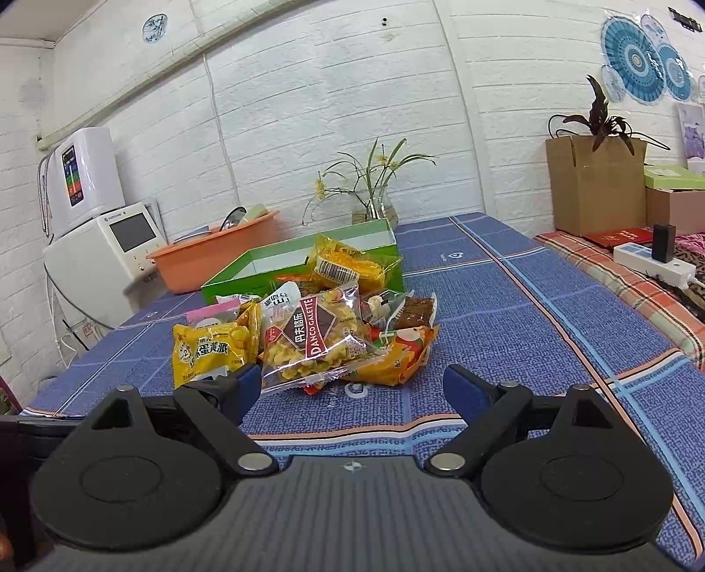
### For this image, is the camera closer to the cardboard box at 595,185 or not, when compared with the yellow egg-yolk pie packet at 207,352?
No

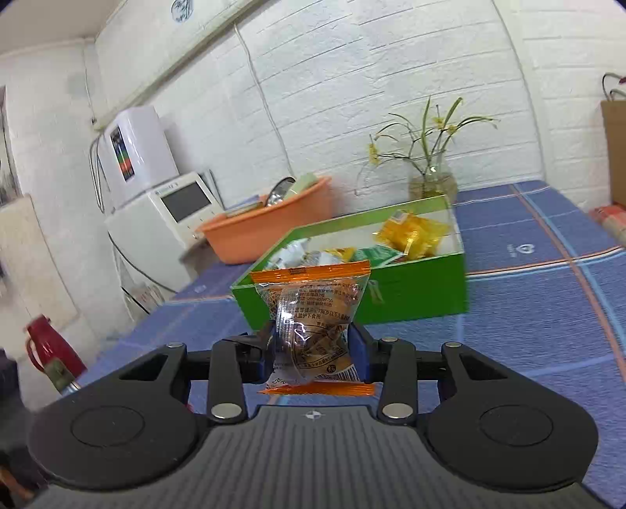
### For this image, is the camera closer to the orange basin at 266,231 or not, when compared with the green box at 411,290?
No

